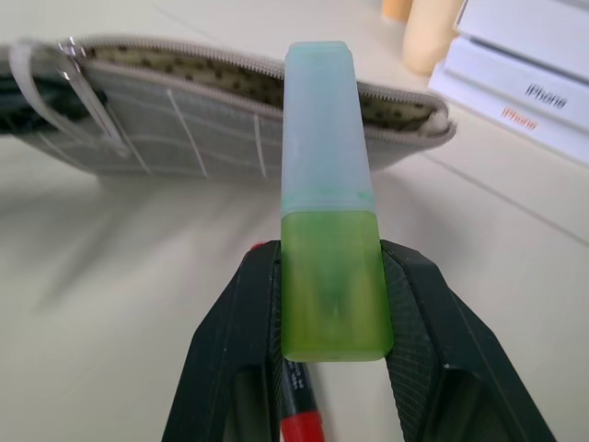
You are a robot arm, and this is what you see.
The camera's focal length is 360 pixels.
Input: Tell me how far into the scene the surface at (434, 278) sits, measured from the camera. (Unit: cm)
Output: 7.5 centimeters.
Input: Estimate the camera's range to the highlighter at (326, 203). (Unit: cm)
Output: 9.5 centimeters.
Input: Give the depth of the surface at (32, 120) relative to the camera. (Unit: cm)
Output: 17.2 centimeters.
Input: How far is the surface at (150, 118) from where the picture was taken in cm?
Output: 17.3 centimeters.
Input: I want to know how far the highlighter at (326, 203) is from the surface at (32, 120). (Unit: cm)
Output: 16.0 centimeters.
